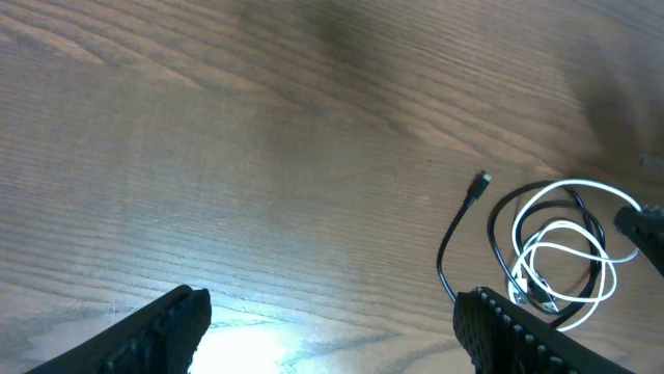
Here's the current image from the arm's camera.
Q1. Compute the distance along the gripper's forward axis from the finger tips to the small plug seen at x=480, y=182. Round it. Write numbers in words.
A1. twenty-three centimetres

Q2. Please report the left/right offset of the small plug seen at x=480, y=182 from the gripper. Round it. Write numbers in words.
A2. right: fourteen centimetres

